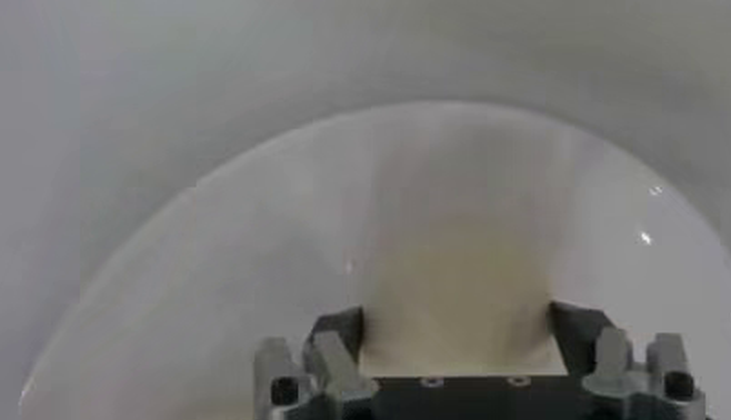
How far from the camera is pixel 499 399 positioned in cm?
15.7

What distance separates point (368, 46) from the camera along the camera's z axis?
0.808ft

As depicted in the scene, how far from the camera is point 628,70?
261 mm

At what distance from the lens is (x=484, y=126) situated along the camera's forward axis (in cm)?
22.2

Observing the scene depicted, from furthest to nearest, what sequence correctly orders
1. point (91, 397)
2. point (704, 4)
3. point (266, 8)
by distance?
point (704, 4) → point (266, 8) → point (91, 397)

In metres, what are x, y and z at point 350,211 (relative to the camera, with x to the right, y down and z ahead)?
(-0.005, 0.001, 0.228)

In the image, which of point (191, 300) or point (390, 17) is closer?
point (191, 300)

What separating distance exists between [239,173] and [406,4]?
10.2cm

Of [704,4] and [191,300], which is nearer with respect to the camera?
[191,300]

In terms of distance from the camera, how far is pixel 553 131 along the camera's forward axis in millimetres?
227

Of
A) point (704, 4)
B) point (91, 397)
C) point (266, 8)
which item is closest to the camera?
point (91, 397)

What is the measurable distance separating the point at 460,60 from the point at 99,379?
18.2 centimetres

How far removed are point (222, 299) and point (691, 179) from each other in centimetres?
21.4

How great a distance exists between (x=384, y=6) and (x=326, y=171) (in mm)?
79

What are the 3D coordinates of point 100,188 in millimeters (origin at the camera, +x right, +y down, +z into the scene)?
(-98, -8, 236)

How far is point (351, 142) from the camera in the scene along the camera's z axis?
0.709ft

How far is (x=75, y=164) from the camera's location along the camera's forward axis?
0.769 ft

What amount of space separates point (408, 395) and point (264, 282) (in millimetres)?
87

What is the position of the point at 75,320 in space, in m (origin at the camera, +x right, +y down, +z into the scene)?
(-0.094, 0.036, 0.208)

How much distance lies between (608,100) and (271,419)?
0.20m

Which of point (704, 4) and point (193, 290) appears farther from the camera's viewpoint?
point (704, 4)

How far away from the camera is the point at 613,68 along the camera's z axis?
0.26 metres

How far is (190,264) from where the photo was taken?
21.8cm
